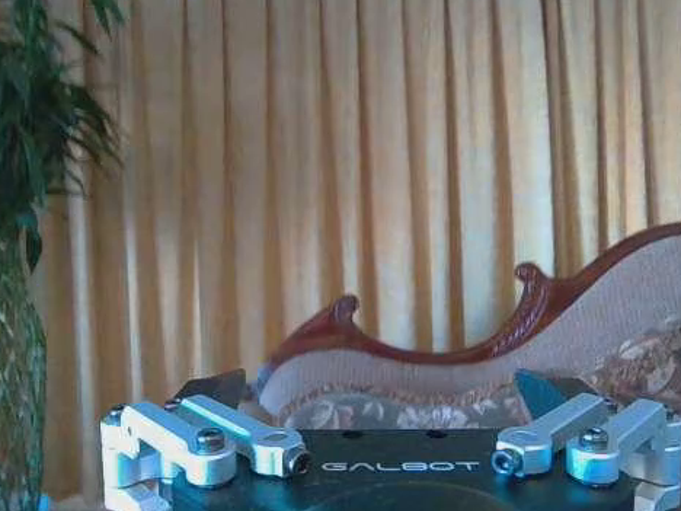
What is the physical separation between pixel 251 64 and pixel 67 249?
3.364 ft

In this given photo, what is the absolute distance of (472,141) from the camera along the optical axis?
224.6 centimetres

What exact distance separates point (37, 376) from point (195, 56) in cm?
131.0

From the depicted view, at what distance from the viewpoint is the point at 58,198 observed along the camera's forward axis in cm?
221.4

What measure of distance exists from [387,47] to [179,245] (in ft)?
3.724

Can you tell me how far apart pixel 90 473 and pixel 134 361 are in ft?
1.561

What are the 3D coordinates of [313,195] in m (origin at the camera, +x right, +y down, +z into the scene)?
(-0.104, -0.236, 2.262)

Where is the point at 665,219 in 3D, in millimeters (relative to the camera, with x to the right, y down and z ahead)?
(1312, -147, 2266)

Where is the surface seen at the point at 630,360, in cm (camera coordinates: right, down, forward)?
(76.8, 27.7, 149.3)

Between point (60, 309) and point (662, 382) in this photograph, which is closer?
point (662, 382)

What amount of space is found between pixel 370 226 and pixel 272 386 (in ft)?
2.700

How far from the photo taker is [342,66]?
88.64 inches

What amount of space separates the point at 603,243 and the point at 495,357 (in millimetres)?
887

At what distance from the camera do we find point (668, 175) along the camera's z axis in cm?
228.4

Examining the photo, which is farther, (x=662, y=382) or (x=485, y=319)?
(x=485, y=319)

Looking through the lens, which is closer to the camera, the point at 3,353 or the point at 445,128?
the point at 3,353

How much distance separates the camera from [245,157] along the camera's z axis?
7.426 feet

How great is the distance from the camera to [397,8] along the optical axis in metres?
2.245

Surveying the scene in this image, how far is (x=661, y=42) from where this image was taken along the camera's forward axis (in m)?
2.274

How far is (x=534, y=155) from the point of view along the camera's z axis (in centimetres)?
221.9

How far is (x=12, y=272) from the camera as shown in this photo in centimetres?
165.3
